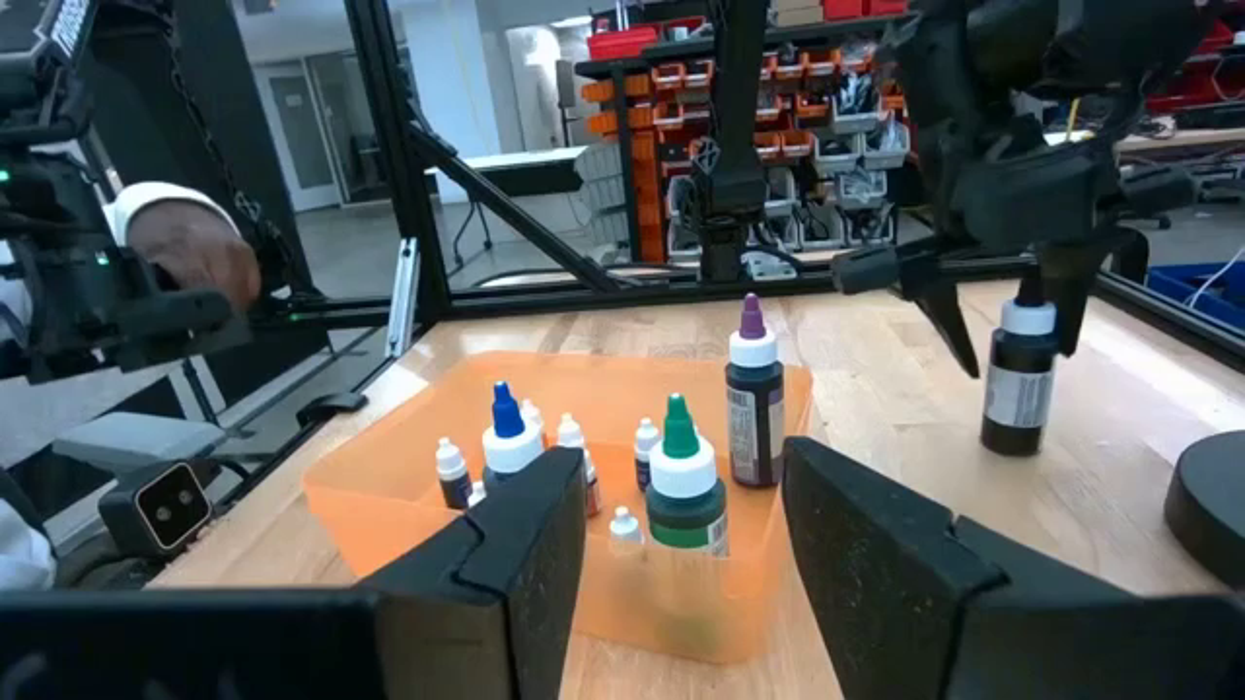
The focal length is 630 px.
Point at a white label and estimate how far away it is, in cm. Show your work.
Pixel: (1018, 391)
Opposite edges: (1015, 427), (1020, 374)
Size in pixels = sqrt((1020 - 1015)**2 + (427 - 374)**2) = 53 px
Real size ~ 3.4 cm
Distance = focal length * real size / size in pixels = 630 * 3.4 / 53 = 40.4 cm
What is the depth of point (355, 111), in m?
3.818
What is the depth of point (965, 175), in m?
0.327
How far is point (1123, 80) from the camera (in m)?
0.273
